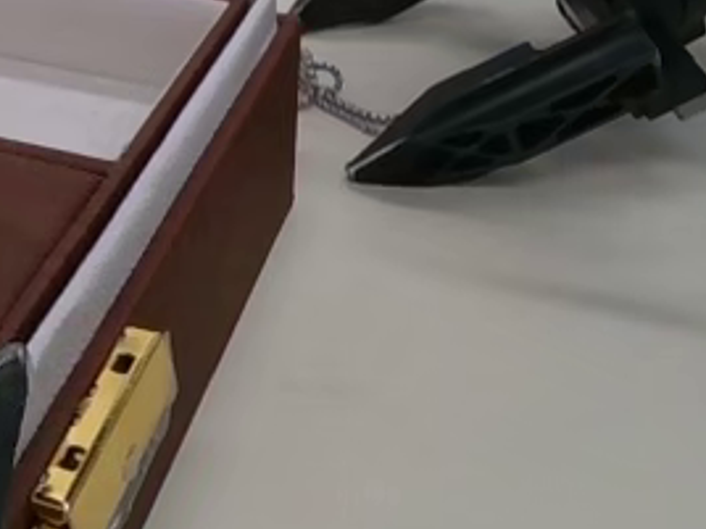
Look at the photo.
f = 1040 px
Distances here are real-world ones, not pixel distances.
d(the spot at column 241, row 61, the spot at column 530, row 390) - 3.5 in
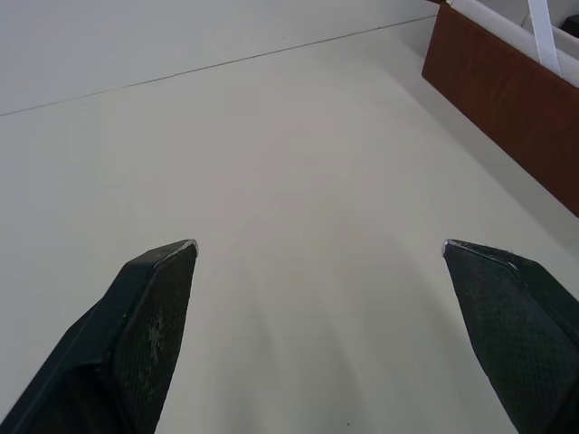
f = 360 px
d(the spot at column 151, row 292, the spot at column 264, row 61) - 10.2 in
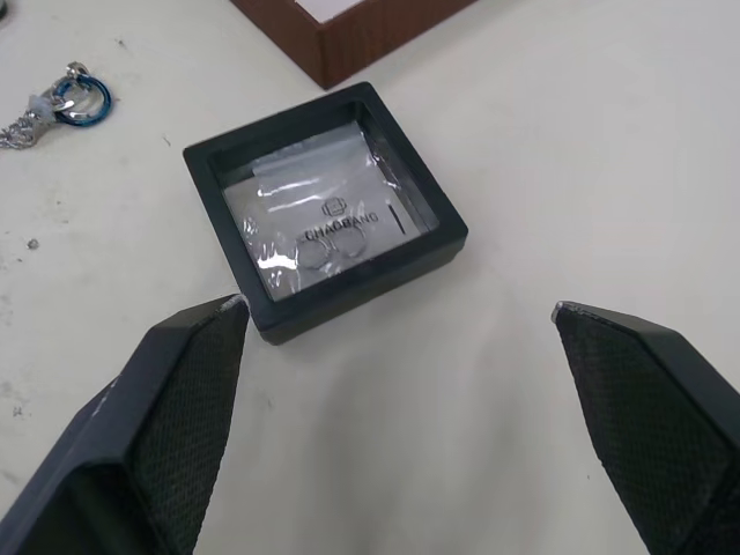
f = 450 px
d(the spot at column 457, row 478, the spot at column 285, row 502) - 1.8 in
